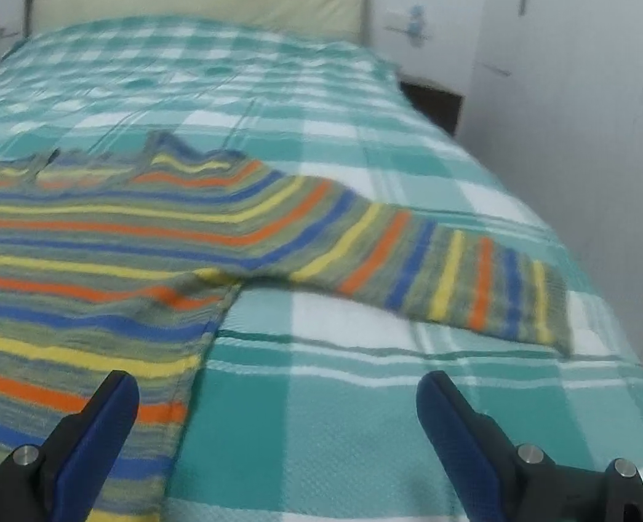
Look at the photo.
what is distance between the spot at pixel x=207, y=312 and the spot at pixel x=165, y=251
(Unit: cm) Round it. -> 7 cm
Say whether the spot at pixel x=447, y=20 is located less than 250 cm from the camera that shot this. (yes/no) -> Yes
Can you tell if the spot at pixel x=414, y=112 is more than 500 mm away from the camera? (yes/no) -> Yes
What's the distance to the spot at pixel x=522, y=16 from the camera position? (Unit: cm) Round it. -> 119 cm
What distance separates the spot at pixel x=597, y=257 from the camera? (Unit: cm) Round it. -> 91 cm
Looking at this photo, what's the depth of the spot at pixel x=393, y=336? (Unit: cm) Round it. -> 22 cm
